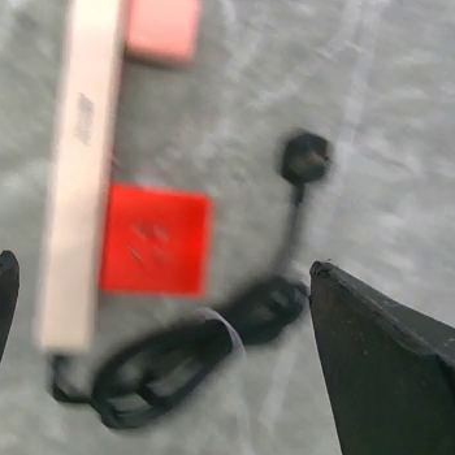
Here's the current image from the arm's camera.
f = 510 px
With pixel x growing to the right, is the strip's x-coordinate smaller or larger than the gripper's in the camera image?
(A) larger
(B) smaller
(B)
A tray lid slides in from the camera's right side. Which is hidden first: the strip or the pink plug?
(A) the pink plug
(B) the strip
(A)
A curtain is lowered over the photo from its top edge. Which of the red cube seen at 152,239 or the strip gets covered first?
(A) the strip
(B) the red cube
(A)
